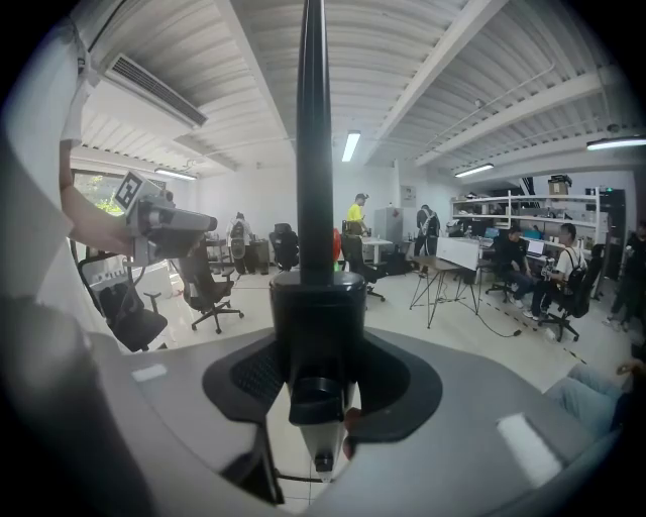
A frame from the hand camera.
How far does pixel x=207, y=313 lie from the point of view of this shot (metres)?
1.56
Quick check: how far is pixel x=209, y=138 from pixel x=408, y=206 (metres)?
4.65
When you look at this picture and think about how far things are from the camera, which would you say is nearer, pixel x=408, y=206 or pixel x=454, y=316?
pixel x=454, y=316
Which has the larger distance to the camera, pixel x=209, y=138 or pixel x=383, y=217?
pixel x=383, y=217
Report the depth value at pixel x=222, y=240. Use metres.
3.58
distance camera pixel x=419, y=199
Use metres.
3.57
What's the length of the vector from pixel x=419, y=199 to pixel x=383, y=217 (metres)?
1.33
